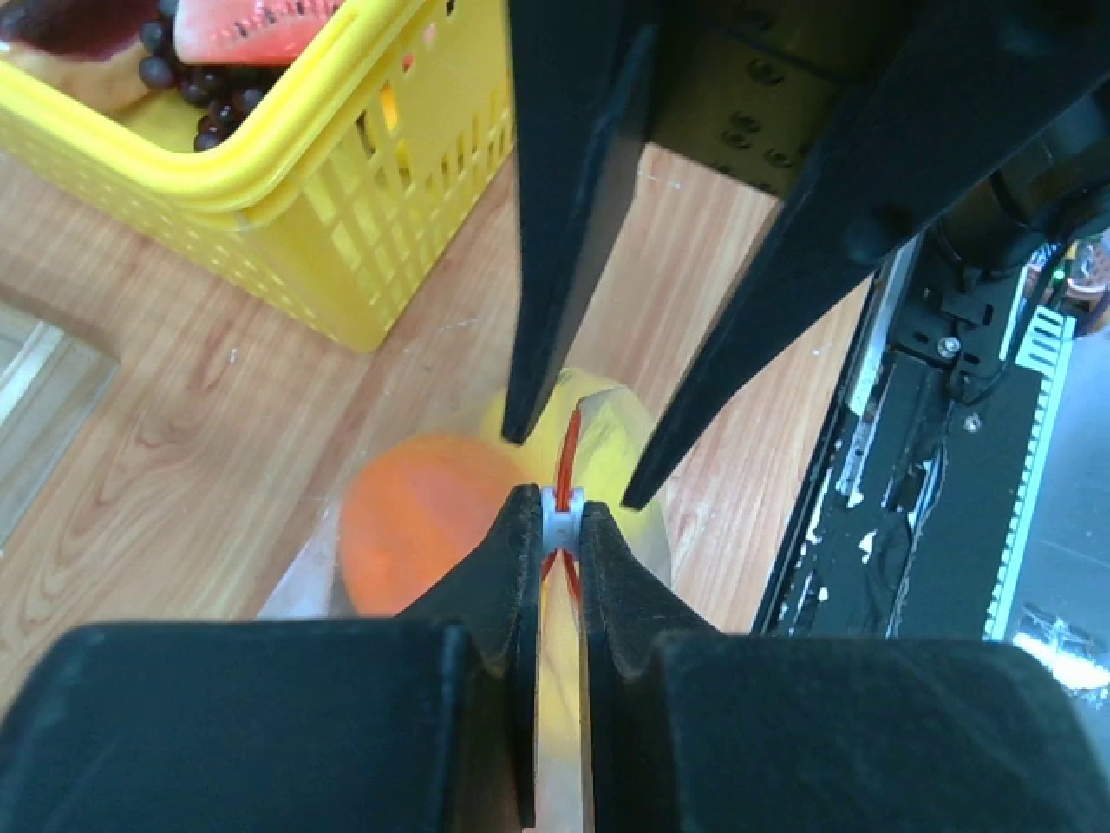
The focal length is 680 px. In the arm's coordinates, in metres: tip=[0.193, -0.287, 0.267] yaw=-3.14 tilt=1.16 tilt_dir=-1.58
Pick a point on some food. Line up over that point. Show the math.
Food: pixel (78, 44)
Where the gripper would land: (550, 578)
Error right in the image: about -0.287 m
Error up in the image: about 0.289 m
Image right, in the arm's axes = (cos(yaw), sin(yaw)) = (cos(-3.14), sin(-3.14)) = (-1.000, -0.002)
Image up, in the arm's axes = (-sin(yaw), cos(yaw)) = (0.002, -1.000)
Move = error right * image right + error up * image up = -0.287 * (-1.000, -0.002) + 0.289 * (0.002, -1.000) = (0.288, -0.288) m
New position = tip + move = (0.193, -0.287) + (0.288, -0.288) = (0.481, -0.575) m
Distance to move = sqrt(0.288^2 + (-0.288)^2) = 0.407 m
Lined up before the move (within 0.02 m)? 0.407 >= 0.02, so no
